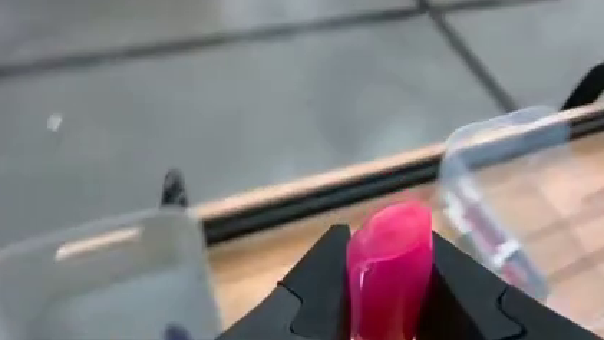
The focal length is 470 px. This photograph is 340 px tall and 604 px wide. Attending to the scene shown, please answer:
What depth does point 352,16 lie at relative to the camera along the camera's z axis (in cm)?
211.6

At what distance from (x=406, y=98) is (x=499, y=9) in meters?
0.893

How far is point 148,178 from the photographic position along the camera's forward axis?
151.0cm

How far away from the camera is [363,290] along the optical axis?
81 millimetres

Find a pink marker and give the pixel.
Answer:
(386,284)

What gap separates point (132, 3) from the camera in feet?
6.728

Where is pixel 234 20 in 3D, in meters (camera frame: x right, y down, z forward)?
(-0.286, -0.643, 2.033)

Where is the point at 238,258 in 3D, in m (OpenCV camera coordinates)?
(-0.055, 0.078, 0.416)

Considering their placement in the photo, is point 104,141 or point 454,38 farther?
point 454,38

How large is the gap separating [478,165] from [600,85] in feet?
0.818

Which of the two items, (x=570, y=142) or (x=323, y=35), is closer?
(x=570, y=142)

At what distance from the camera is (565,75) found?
197.2 centimetres

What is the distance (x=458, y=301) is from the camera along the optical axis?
6.9 cm

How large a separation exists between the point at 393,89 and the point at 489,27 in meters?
0.705

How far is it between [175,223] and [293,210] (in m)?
0.121

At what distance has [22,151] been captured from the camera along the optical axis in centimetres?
154.0

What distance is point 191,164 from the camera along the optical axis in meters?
1.557

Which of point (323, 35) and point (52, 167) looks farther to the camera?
point (323, 35)
